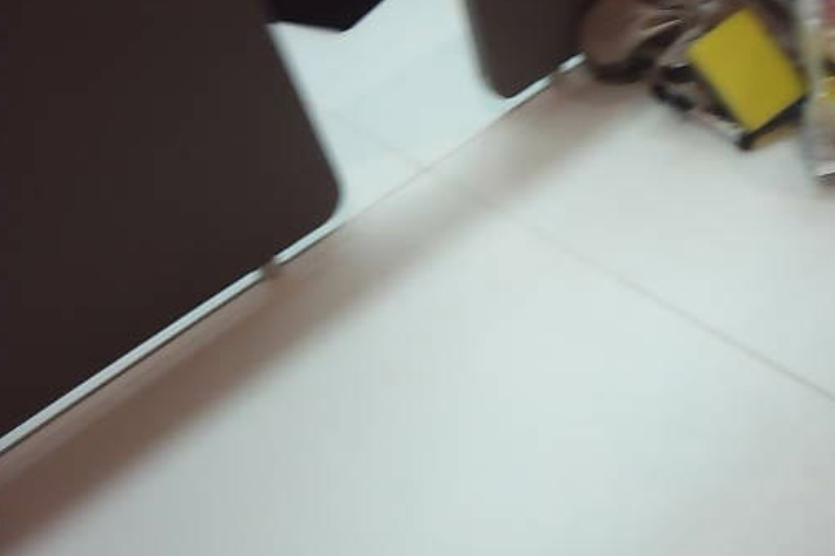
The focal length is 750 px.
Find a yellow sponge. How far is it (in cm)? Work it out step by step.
Pixel: (738, 57)
Opposite edges: (715, 26), (778, 113)
Size in the image = √((778 − 715)² + (113 − 26)²) = 107 px
Actual size ≈ 10.5 cm
Distance from the camera = focal length × actual size / size in the image = 750 × 10.5 / 107 = 73.6 cm
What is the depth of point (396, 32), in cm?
103.0
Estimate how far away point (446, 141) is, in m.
0.842
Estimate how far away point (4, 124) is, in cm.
50.1
